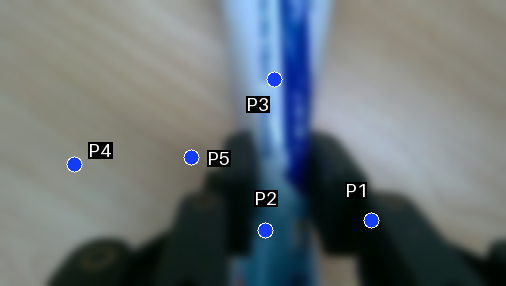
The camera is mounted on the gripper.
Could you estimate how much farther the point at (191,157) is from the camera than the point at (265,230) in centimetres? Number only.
4.4
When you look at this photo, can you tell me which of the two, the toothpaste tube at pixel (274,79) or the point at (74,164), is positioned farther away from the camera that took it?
point at (74,164)
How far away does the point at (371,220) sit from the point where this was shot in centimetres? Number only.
6.8
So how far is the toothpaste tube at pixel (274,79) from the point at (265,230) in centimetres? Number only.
4.7
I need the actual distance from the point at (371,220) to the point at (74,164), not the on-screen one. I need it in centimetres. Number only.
13.2
